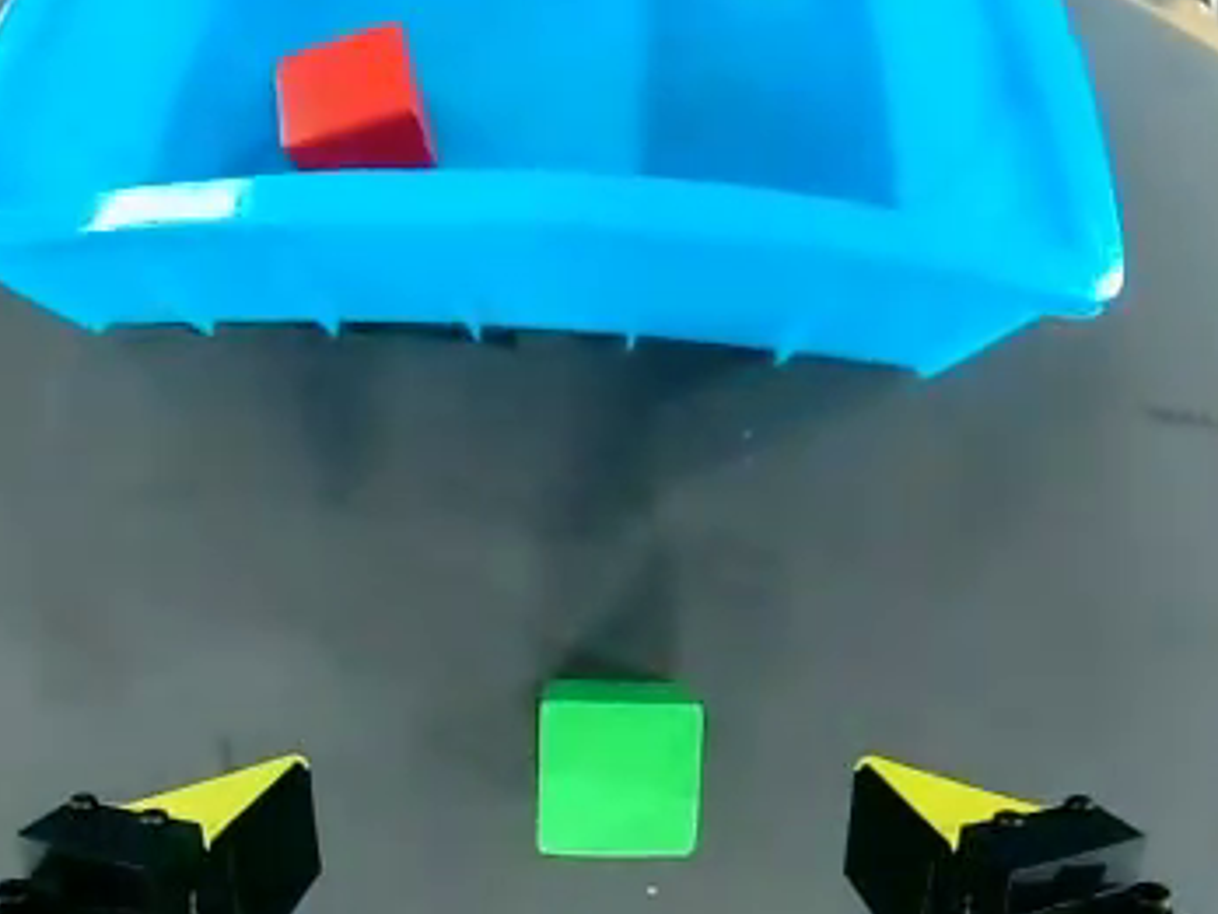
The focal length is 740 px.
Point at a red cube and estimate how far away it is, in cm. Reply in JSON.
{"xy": [348, 99], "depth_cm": 13.6}
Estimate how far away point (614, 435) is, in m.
0.16
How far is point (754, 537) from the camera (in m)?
0.16
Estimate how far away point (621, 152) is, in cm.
16.7
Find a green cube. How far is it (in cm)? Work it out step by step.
Pixel: (621, 740)
Opposite edges: (540, 768), (701, 768)
Apparent span = 701 - 540 = 161 px
Real span ≈ 2.9 cm
Distance = focal length × real span / apparent span = 740 × 2.9 / 161 = 13.3 cm
